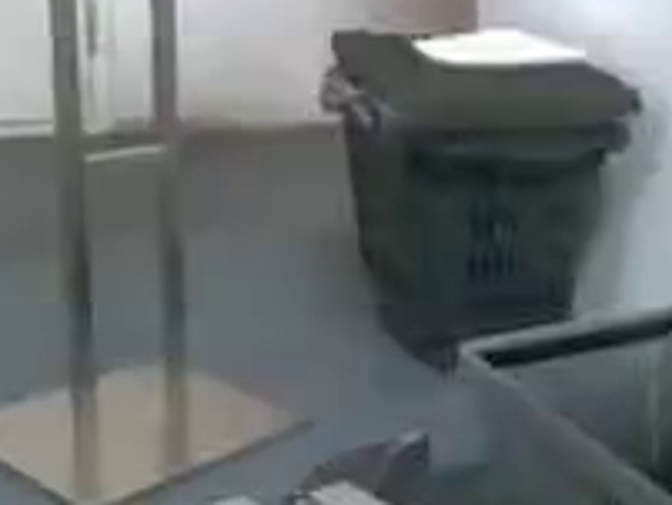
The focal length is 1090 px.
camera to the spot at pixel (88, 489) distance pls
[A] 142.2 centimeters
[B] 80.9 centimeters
[A]
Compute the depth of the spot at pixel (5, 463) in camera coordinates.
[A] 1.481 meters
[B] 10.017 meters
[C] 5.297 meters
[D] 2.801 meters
[A]
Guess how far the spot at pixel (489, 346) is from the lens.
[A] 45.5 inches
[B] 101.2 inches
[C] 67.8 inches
[A]
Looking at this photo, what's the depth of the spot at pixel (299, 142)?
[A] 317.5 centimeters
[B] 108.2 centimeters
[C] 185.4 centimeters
[A]
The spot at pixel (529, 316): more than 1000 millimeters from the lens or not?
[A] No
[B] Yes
[B]
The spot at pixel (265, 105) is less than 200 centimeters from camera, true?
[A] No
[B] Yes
[A]
